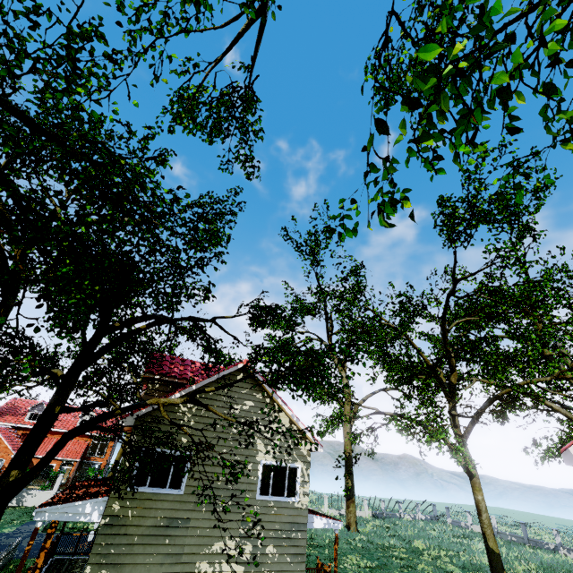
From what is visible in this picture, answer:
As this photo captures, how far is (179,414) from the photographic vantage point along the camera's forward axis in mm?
12164

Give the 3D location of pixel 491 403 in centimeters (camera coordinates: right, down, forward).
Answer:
(1343, 767, 1881)

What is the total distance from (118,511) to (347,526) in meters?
27.0

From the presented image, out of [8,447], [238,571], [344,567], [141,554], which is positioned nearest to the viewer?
[141,554]

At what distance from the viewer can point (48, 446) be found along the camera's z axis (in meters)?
36.8

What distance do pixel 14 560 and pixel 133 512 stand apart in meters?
10.3

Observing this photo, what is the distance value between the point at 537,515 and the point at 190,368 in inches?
4379

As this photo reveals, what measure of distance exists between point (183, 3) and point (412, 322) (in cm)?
2276

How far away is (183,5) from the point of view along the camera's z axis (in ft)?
23.6

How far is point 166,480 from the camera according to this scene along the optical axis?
36.3ft

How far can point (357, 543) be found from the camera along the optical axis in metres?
24.7

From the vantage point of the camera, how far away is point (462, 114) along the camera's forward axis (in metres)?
5.76

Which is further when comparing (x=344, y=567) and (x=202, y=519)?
(x=344, y=567)

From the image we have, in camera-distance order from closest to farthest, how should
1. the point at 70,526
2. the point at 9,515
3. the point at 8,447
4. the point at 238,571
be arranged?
1. the point at 238,571
2. the point at 70,526
3. the point at 9,515
4. the point at 8,447

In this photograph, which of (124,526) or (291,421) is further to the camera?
(291,421)

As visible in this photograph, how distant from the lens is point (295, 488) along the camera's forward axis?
42.2 feet

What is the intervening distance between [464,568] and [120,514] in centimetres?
2542

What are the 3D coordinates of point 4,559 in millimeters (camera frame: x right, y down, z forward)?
(-13022, 12608, 13250)

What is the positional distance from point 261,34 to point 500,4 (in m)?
15.1

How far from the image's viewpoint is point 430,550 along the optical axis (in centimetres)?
2462

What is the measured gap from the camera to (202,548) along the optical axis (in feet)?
34.8

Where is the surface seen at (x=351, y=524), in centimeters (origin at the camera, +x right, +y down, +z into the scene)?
(641, 2349, 2831)

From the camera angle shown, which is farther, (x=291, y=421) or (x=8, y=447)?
(x=8, y=447)
